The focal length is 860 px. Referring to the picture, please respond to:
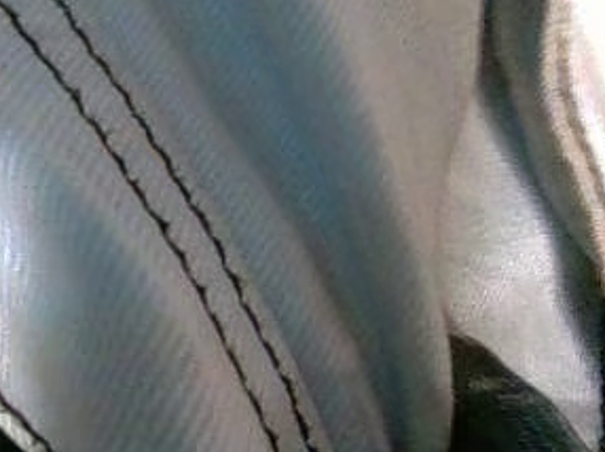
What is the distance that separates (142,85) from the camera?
64mm

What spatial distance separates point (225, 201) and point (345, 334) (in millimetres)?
15

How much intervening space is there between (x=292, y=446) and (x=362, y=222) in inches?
0.75

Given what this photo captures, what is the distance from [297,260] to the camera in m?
0.068

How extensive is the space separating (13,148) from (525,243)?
0.062m

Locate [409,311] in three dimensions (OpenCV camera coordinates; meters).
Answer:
(0.009, 0.007, 0.073)

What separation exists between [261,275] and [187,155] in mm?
11

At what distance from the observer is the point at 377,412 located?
7.1 centimetres

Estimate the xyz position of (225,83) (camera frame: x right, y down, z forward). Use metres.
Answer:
(-0.006, -0.011, 0.067)

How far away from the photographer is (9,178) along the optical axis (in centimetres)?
5.9

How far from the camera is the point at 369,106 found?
0.237ft

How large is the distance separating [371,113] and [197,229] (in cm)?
1.8

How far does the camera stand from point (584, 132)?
9.3 centimetres

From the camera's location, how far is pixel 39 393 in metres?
0.058

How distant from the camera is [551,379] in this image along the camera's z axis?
0.100 m

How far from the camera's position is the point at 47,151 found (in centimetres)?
6.0

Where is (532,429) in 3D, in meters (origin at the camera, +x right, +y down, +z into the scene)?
(0.018, 0.016, 0.071)
